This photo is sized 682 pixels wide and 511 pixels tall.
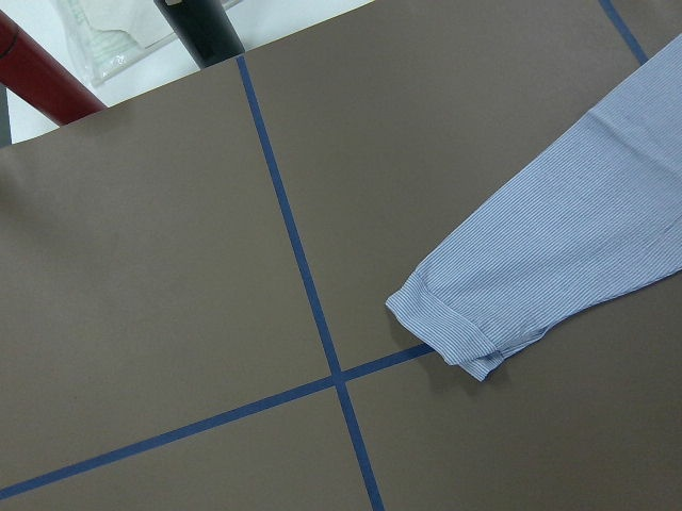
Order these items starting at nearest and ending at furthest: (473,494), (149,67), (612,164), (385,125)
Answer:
1. (473,494)
2. (612,164)
3. (385,125)
4. (149,67)

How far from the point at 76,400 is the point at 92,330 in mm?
72

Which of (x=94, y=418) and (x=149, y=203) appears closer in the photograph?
(x=94, y=418)

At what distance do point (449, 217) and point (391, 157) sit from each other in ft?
0.298

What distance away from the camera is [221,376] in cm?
48.8

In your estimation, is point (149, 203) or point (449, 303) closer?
point (449, 303)

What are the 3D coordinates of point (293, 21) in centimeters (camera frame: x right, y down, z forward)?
(-6.9, -33.8, 70.8)

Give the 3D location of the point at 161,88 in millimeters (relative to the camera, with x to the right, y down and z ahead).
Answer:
(-218, -205, 599)

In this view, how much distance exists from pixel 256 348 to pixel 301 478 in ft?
0.416

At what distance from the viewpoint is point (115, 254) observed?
1.788ft

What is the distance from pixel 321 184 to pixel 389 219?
0.084 meters

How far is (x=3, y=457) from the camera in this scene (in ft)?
1.641

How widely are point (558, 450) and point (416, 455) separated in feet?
0.396

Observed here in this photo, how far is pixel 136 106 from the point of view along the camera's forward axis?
59.8cm

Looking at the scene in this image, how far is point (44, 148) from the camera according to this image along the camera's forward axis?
60.3 cm

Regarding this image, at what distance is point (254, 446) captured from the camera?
0.464 m

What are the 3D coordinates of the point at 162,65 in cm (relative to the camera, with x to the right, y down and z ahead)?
(-26.3, -28.4, 72.9)

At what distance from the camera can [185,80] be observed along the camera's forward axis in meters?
0.596

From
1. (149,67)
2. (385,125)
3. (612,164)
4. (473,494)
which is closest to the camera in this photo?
(473,494)

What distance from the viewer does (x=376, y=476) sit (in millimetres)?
440

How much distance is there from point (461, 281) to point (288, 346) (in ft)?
0.587

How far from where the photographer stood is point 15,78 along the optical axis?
1.800 ft
